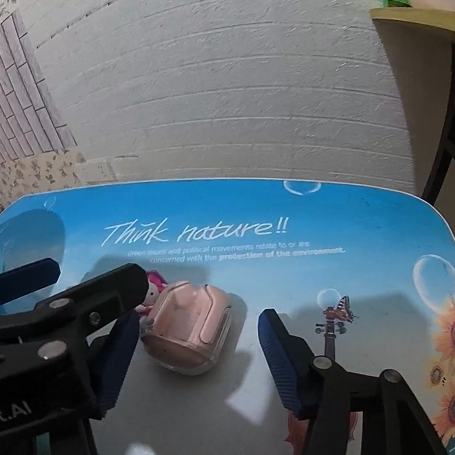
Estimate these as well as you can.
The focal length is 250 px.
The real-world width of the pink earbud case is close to 0.040 meters.
